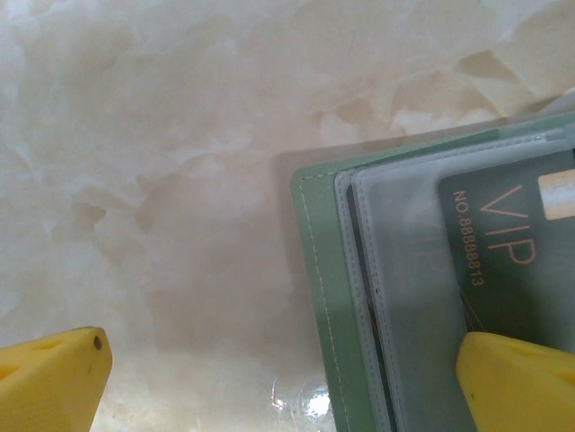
pixel (176, 61) camera range - 4.6 inches.
depth reading for pixel (85, 373) - 3.3 inches.
pixel (14, 84) camera range - 5.1 inches.
Euclidean distance pixel (176, 61) to pixel (310, 122) - 2.0 inches.
camera range to pixel (310, 122) - 4.3 inches.
pixel (421, 171) to pixel (62, 121) straight line - 4.8 inches.
pixel (62, 121) vs pixel (545, 130) nearer - Pixel (545, 130).
estimated 3D distance, pixel (545, 130) to pixel (85, 373) - 5.1 inches.
